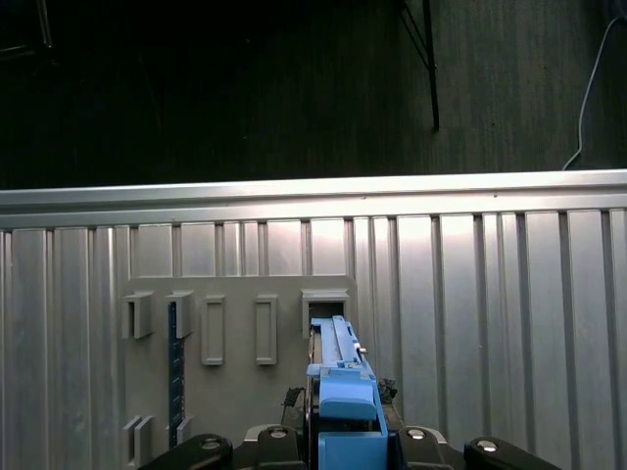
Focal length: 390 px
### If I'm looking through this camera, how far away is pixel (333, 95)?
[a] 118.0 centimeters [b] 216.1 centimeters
a

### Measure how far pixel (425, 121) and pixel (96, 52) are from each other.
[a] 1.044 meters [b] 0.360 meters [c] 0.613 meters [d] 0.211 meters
a

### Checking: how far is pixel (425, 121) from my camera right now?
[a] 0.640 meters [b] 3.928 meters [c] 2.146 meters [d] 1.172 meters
d

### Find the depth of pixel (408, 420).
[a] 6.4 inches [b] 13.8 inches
b

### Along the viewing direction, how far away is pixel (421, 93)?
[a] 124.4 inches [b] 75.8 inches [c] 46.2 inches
c

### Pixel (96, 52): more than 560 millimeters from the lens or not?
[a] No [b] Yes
b

